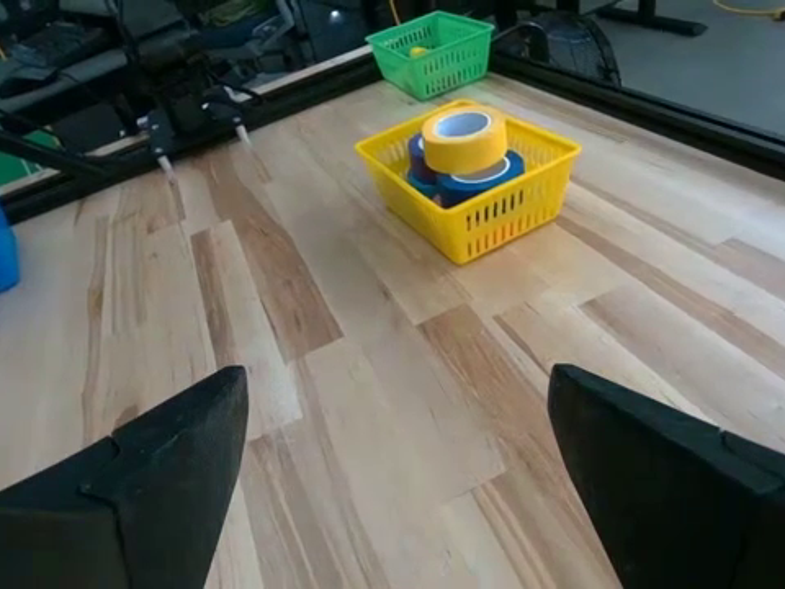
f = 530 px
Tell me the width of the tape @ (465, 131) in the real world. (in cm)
5.8 centimeters.
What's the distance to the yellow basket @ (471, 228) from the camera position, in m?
0.356 meters.
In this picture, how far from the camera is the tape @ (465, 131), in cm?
39.0 centimeters.
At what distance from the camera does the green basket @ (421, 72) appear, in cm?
61.1 centimeters.
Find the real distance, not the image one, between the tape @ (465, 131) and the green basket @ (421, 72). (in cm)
26.0 centimeters.
